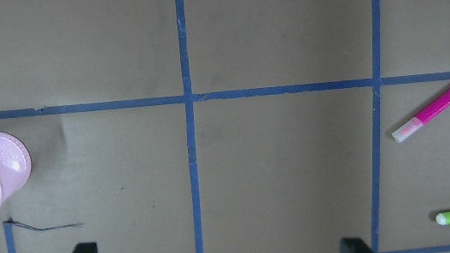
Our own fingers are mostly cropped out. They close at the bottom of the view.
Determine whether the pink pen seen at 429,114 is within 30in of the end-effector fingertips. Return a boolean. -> True
